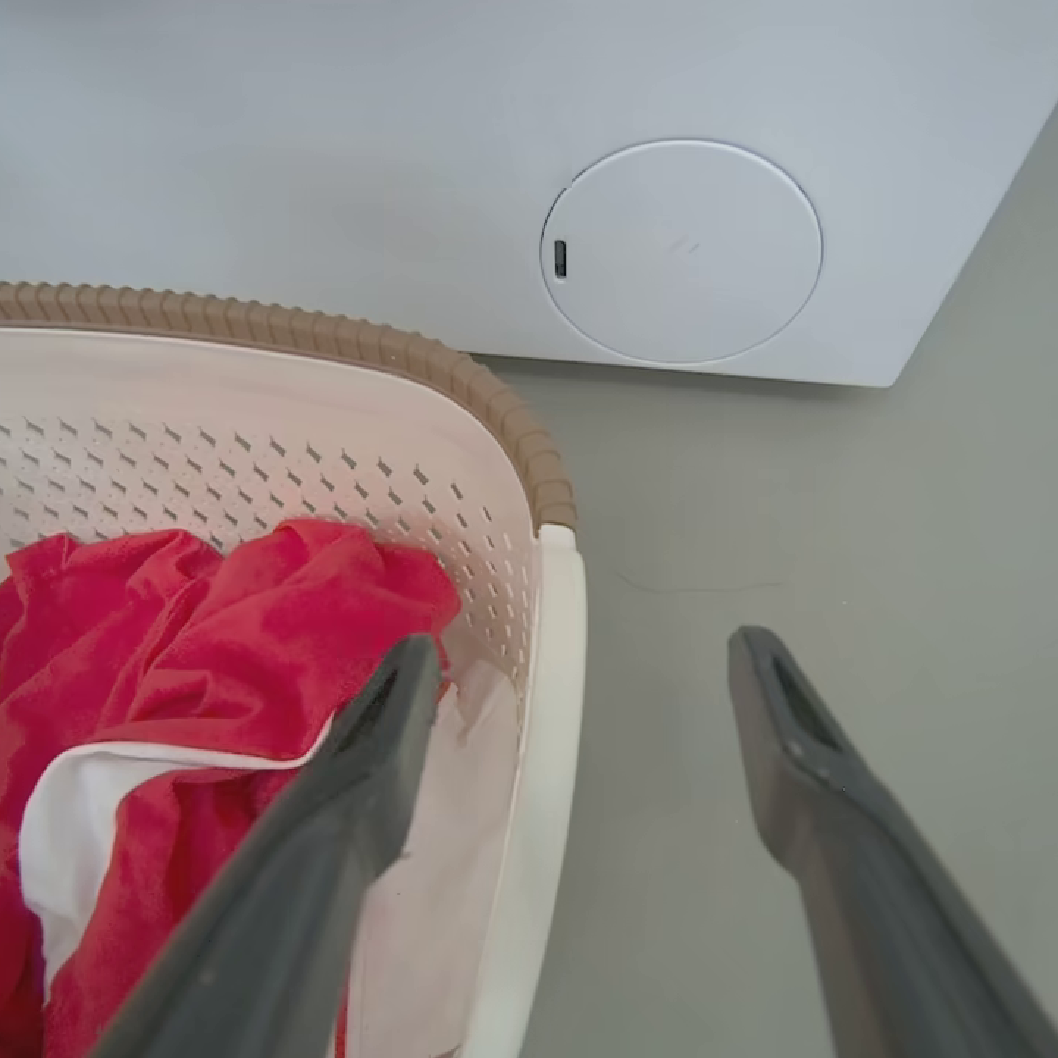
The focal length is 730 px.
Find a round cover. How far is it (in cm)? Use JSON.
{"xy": [679, 253], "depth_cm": 32.1}
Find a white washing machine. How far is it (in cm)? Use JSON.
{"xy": [219, 149], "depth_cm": 29.6}
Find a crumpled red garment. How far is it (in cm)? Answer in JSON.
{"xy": [219, 645], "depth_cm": 20.9}
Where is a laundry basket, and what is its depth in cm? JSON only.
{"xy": [71, 307], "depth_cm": 21.2}
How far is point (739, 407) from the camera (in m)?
0.389
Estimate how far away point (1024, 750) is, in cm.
30.3
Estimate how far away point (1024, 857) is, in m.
0.283
